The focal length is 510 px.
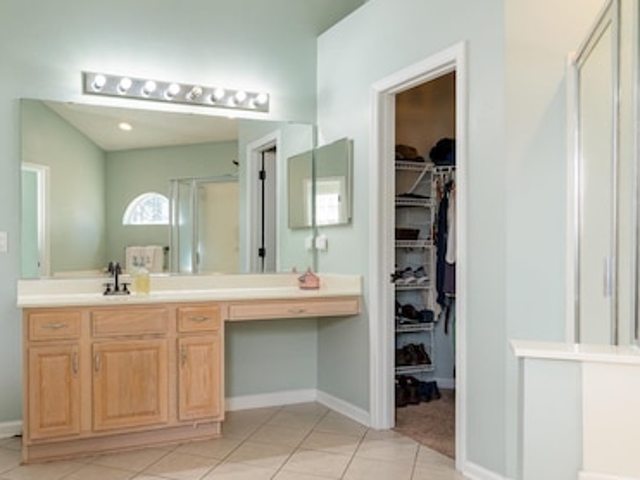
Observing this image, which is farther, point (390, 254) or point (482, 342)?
point (390, 254)

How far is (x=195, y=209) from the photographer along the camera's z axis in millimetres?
3451

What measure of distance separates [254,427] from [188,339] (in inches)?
32.0

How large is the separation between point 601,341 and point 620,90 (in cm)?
93

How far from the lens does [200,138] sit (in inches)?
139

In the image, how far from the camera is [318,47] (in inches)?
158

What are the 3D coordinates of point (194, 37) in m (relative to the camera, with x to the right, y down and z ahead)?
(-0.87, -1.37, 3.50)

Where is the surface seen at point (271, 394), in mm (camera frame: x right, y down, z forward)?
(-365, 1137, 3690)

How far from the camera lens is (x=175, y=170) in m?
3.42

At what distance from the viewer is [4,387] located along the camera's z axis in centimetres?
275

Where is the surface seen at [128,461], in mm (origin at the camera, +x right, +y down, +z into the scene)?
(-1016, 1179, 2516)

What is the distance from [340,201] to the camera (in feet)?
11.9

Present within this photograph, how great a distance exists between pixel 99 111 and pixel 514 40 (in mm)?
2322

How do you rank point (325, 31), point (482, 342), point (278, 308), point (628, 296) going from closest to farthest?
point (628, 296) → point (482, 342) → point (278, 308) → point (325, 31)

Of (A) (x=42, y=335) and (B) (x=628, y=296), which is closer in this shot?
(B) (x=628, y=296)

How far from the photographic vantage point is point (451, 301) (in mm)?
4493

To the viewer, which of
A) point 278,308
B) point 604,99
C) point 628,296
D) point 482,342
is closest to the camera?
point 628,296

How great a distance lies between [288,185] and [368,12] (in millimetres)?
1215

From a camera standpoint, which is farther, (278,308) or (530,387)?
(278,308)

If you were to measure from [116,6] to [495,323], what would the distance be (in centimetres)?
290

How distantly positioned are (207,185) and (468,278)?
1.79 metres

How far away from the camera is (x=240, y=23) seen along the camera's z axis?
3.69m

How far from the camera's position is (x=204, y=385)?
287cm
